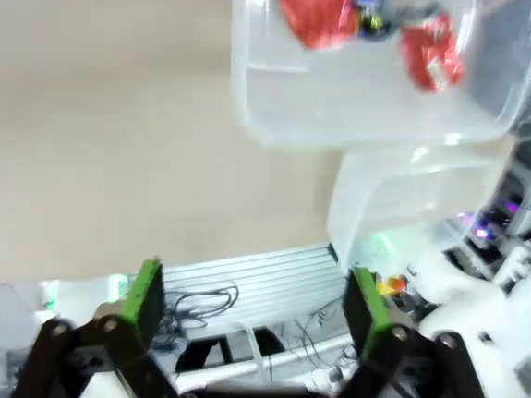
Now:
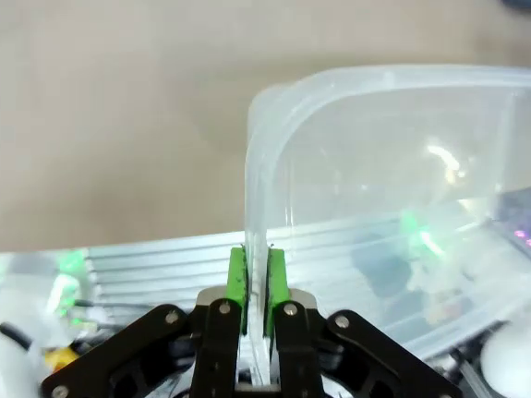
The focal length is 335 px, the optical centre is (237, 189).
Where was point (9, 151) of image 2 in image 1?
[119, 211]
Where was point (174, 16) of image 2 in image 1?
[263, 130]
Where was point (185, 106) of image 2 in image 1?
[259, 185]
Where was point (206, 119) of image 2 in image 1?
[270, 192]
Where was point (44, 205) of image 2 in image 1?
[143, 244]
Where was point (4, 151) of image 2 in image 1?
[113, 210]
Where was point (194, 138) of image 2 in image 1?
[260, 202]
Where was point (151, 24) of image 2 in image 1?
[247, 135]
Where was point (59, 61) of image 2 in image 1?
[174, 154]
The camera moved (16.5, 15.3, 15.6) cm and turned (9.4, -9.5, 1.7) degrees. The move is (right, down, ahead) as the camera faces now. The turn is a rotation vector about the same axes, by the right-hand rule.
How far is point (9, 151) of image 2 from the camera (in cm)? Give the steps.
Match in image 1: (119, 211)
Lens distortion: too large to triangulate
Estimated depth ≈ 31.3 cm
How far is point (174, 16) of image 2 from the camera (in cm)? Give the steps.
Match in image 1: (263, 130)
Lens distortion: too large to triangulate
Estimated depth ≈ 28.1 cm
